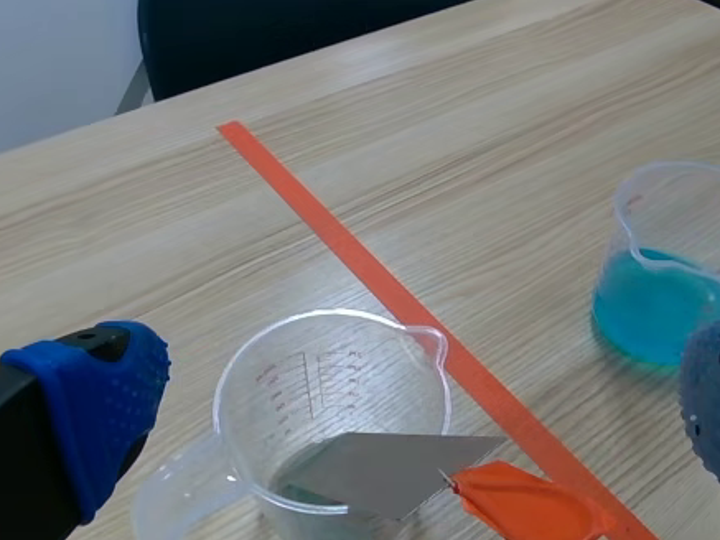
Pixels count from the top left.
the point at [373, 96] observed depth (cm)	58.4
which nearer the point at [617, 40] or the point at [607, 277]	point at [607, 277]
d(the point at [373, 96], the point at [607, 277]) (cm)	29.7
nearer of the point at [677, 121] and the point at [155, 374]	point at [155, 374]
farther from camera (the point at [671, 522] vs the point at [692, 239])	point at [692, 239]
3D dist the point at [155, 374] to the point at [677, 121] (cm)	56.0
